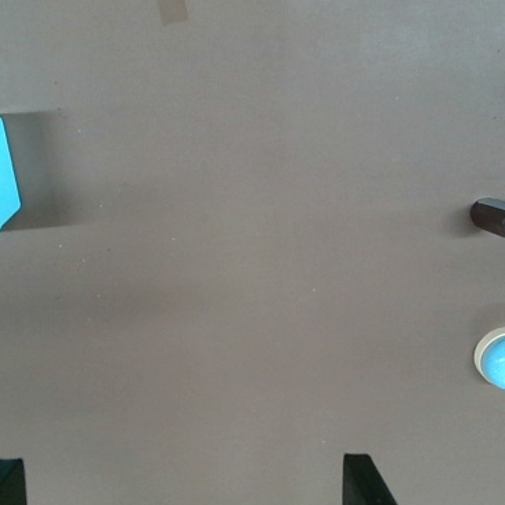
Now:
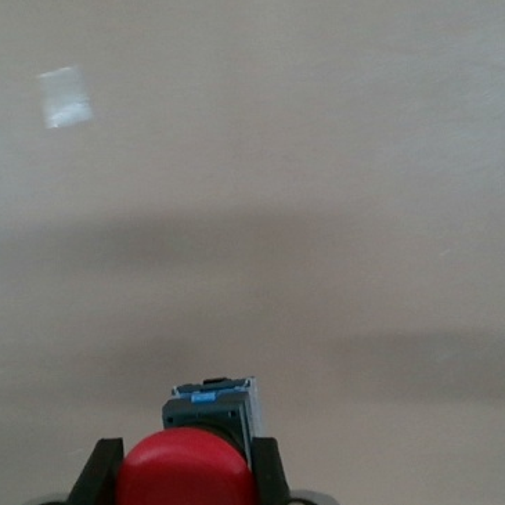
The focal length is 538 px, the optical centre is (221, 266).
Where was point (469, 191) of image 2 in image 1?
[410, 63]
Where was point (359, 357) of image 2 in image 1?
[349, 163]
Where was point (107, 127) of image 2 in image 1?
[200, 24]
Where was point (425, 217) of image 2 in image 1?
[387, 78]
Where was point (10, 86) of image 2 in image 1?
out of view
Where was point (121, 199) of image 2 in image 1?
[208, 71]
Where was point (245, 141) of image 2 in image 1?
[287, 34]
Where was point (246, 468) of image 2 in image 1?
on the gripper
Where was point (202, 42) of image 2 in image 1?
out of view
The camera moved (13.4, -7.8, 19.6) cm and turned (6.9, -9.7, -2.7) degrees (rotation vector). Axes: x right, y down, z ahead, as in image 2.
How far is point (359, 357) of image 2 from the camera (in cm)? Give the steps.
In image 1: (349, 163)
Lens distortion: small
Without the rotation = (349, 163) rotated by (-6.9, 9.7, 2.7) degrees = (451, 234)
Disparity in y = 234 − 357 = -123 px
Pixels from centre = 234 − 266 = -32 px
Depth = (focal length × move down − pixels from centre × move ahead) ÷ disparity = (538 × (-7.8) − (-32) × 19.6) ÷ (-123) = (-4196.4 − (-627.2)) ÷ (-123) = -3569.2 ÷ (-123) = 29.0 cm
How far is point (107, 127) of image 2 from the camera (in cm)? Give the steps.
In image 1: (200, 24)
Lens distortion: small
Without the rotation = (200, 24) rotated by (-6.9, 9.7, 2.7) degrees = (300, 98)
Disparity in x = 300 − 107 = 193 px
Pixels from centre = 300 − 221 = 79 px
Depth = (focal length × move right − pixels from centre × move ahead) ÷ disparity = (538 × 13.4 − 79 × 19.6) ÷ 193 = (7209.2 − 1548.4) ÷ 193 = 5660.8 ÷ 193 = 29.3 cm
